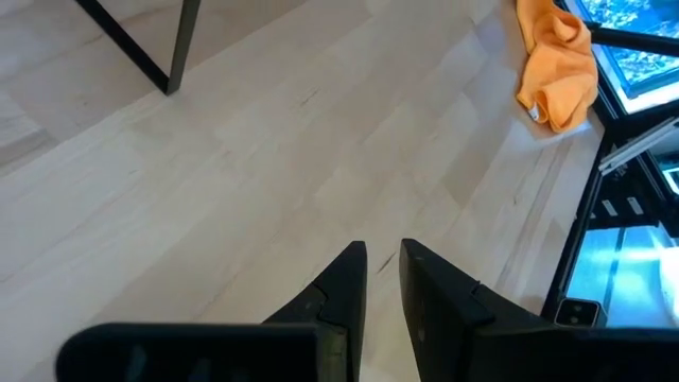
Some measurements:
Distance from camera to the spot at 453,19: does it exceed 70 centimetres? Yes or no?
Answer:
no
